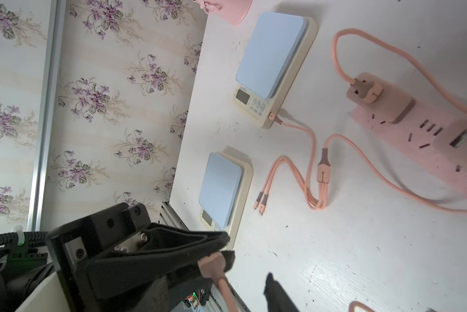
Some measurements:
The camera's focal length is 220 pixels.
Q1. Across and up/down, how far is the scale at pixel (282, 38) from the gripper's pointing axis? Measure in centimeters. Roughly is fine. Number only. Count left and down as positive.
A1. [-11, -11]

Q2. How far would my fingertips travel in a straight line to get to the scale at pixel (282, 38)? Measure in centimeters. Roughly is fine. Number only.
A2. 38

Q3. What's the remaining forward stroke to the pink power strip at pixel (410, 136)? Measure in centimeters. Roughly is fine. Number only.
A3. 14

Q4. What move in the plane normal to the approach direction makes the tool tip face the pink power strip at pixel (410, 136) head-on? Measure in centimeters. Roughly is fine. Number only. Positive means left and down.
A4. [-19, -2]

